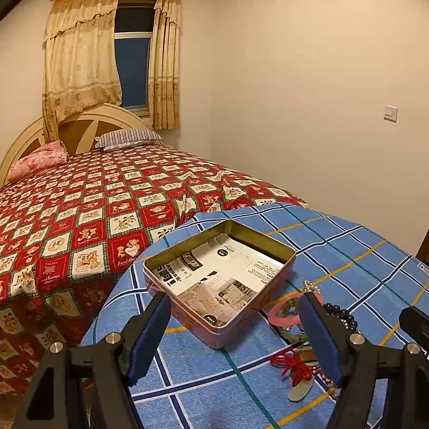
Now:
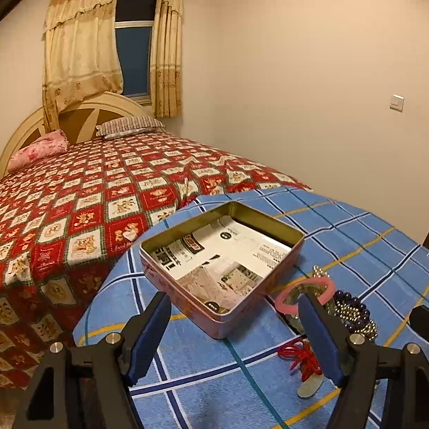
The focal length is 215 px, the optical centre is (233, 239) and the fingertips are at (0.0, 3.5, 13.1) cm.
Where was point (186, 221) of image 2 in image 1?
[185, 240]
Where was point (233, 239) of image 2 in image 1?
[229, 256]
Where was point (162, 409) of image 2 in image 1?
[166, 411]
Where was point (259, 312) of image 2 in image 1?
[253, 324]
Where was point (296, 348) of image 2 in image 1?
[287, 357]
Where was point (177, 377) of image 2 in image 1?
[179, 383]
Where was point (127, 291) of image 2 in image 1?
[131, 305]
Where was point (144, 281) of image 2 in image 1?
[147, 296]
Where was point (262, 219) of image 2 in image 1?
[257, 236]
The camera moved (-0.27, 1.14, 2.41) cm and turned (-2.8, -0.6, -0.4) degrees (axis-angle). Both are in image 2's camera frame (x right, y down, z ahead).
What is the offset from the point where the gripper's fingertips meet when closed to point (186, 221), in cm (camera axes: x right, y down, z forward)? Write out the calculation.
Same point in image 1: (185, 240)
Lens distortion: small
Corrected for the turn = (185, 240) rotated by (2.8, 0.6, 0.4) degrees = (187, 229)
Shift in y = 229 - 221 = 8 px, too small to triangulate
Estimated depth ≈ 30.9 cm
Right of the camera ≈ -6.9 cm
Down from the camera ≈ -2.5 cm
Offset = (right, down, depth) - fingertips = (-6.9, -2.5, 30.9) - (0.0, 3.5, 13.1) = (-6.9, -6.0, 17.8) cm
Between the fingers? no
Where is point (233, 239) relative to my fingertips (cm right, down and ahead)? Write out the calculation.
Same point in image 1: (229, 256)
Lens distortion: small
Corrected for the turn = (229, 256) rotated by (2.8, 0.6, 0.4) degrees = (231, 245)
Shift in y = 245 - 239 = 6 px, too small to triangulate
Estimated depth ≈ 35.6 cm
Right of the camera = (x - centre x) · depth / focal length = (233 - 233) · 35.6 / 215 = 0.0 cm
Down from the camera = (y - centre y) · depth / focal length = (239 - 239) · 35.6 / 215 = 0.0 cm
Offset = (right, down, depth) - fingertips = (0.0, 0.0, 35.6) - (0.0, 3.5, 13.1) = (0.0, -3.5, 22.5) cm
Between the fingers? no
